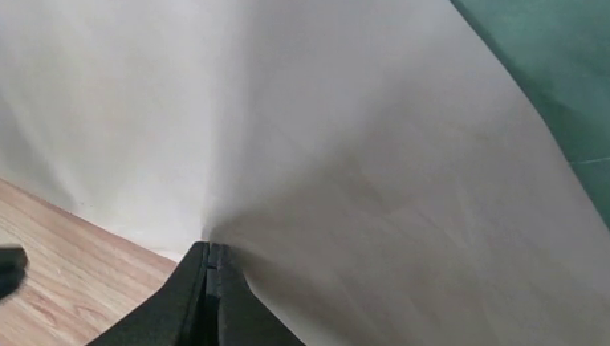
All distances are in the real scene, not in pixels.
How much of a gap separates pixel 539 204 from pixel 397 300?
3.8 centimetres

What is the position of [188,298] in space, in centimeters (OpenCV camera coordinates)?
(-2.1, 2.2, 9.9)

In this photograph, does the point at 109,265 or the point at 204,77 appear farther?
the point at 109,265

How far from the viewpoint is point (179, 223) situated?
152mm

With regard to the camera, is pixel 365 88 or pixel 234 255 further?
pixel 234 255

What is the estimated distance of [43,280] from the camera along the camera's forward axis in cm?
21.6

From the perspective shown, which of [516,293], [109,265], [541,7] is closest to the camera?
[541,7]

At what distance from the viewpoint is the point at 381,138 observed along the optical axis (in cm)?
10.9

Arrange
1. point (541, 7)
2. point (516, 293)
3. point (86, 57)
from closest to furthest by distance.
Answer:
point (541, 7) → point (516, 293) → point (86, 57)

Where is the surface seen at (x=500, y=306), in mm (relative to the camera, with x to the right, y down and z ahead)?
(36, 25, 112)

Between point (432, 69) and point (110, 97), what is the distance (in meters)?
0.085

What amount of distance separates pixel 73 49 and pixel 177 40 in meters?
0.038

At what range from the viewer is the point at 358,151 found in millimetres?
112

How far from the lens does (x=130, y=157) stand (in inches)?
5.94

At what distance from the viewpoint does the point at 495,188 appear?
0.334 feet

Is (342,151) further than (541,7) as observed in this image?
Yes

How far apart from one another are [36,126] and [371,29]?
11.7 centimetres

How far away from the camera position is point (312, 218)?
0.415 ft

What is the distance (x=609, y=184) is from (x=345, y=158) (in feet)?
0.146

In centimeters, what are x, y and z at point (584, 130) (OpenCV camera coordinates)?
(4.2, -0.6, 9.2)

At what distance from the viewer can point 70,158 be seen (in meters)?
0.166

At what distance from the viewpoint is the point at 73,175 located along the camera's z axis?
170 millimetres
